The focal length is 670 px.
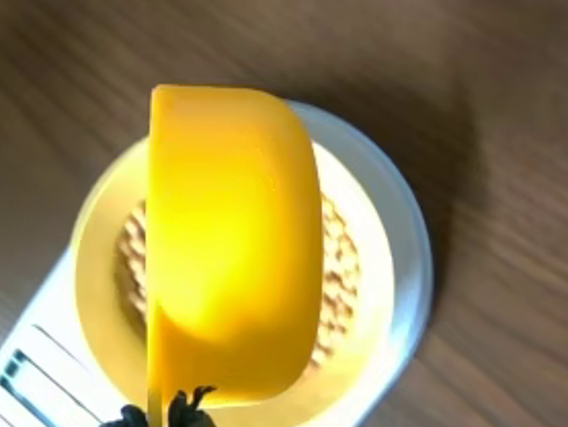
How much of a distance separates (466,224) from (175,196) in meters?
0.228

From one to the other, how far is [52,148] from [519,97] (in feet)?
0.730

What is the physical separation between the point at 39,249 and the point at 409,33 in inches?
8.24

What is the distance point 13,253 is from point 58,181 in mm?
47

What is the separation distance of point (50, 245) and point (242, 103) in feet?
0.798

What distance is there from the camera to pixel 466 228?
1.043 ft

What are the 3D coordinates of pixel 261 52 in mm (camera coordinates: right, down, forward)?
(-12, -78, 328)

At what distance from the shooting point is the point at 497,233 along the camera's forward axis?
1.040ft

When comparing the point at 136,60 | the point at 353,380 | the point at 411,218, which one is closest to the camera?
the point at 353,380

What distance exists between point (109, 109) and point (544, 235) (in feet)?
0.686

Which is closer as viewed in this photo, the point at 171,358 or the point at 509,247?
the point at 171,358

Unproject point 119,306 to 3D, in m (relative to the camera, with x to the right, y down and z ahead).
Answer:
(-0.068, 0.039, 0.268)

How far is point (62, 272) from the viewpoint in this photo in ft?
1.019

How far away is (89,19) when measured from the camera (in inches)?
13.27

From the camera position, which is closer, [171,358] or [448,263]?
[171,358]

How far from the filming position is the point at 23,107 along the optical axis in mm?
339

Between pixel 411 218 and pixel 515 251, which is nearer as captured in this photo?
pixel 411 218

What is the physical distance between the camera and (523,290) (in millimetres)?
315

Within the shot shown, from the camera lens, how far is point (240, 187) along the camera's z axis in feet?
0.376

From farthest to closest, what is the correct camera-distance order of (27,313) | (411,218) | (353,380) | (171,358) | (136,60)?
(136,60) > (27,313) > (411,218) > (353,380) > (171,358)

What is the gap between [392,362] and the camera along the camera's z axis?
286mm

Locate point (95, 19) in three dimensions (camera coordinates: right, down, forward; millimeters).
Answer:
(-98, -101, 337)

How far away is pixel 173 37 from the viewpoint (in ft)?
1.091
